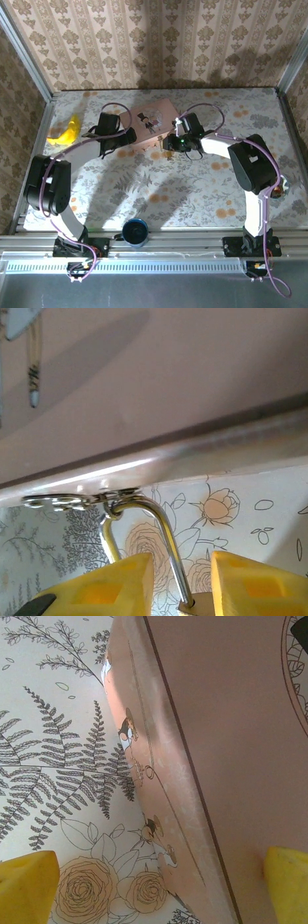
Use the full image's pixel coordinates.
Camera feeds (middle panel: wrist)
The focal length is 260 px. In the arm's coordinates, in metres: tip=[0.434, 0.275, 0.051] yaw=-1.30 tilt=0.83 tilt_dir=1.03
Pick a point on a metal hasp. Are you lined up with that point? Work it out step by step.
Metal hasp: at (64, 502)
Going straight down, the gripper lands at: (225, 549)
Error right in the picture ≈ -0.006 m
Error up in the picture ≈ 0.023 m
Picture right, in the arm's axes = (cos(yaw), sin(yaw)) = (cos(-1.30), sin(-1.30)) = (0.267, -0.964)
Picture up, in the arm's axes = (-sin(yaw), cos(yaw)) = (0.964, 0.267)
Move = error right × picture right + error up × picture up = -0.006 × (0.267, -0.964) + 0.023 × (0.964, 0.267) = (0.021, 0.012) m
New position = tip + move = (0.434, 0.275) + (0.021, 0.012) = (0.455, 0.287) m
Distance to move = √(0.021² + 0.012²) = 0.024 m
Lined up (within 0.02 m)? 0.024 ≥ 0.02, so no
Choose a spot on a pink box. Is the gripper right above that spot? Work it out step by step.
Pink box: at (164, 374)
Going straight down, the gripper lands at: (225, 549)
Error right in the picture ≈ 0.037 m, ignoring height (the point only appears left of the landing spot because of the viewpoint)
Error up in the picture ≈ 0.041 m
Picture right, in the arm's axes = (cos(yaw), sin(yaw)) = (cos(-1.30), sin(-1.30)) = (0.267, -0.964)
Picture up, in the arm's axes = (-sin(yaw), cos(yaw)) = (0.964, 0.267)
Move = error right × picture right + error up × picture up = 0.037 × (0.267, -0.964) + 0.041 × (0.964, 0.267) = (0.049, -0.025) m
New position = tip + move = (0.434, 0.275) + (0.049, -0.025) = (0.483, 0.250) m
Distance to move = √(0.049² + (-0.025)²) = 0.055 m
Lined up (within 0.02 m)? 0.055 ≥ 0.02, so no
